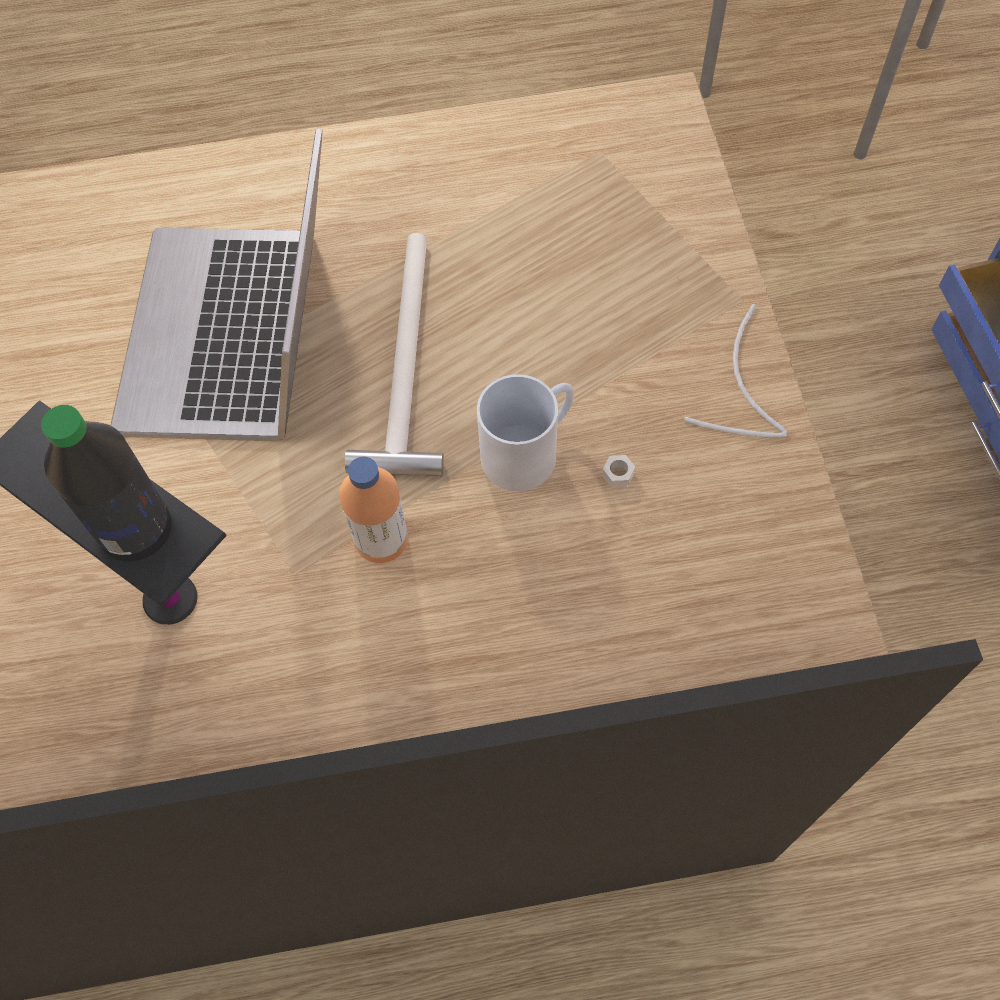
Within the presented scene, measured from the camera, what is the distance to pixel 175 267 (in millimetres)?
1503

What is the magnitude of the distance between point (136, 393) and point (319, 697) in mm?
441

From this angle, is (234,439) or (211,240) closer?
(234,439)

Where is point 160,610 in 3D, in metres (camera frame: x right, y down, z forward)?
(-0.369, 0.120, 1.302)

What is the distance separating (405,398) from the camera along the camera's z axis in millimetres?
1396

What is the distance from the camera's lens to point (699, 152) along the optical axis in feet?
5.192

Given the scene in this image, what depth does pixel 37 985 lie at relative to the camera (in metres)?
1.811

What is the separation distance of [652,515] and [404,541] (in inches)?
11.00

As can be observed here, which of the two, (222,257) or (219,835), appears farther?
(222,257)

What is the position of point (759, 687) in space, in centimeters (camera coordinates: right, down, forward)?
(23.0, 16.6, 106.2)

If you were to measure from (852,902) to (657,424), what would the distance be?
1.009m

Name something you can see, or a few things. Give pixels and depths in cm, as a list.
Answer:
- laptop (218,330): 145.8 cm

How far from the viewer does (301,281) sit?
1.300 metres

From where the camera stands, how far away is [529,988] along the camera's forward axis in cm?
191.0

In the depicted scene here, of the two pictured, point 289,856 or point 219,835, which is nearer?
point 219,835

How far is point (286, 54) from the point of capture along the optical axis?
2834mm

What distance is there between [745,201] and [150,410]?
1619 millimetres

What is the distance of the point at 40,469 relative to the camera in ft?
3.624
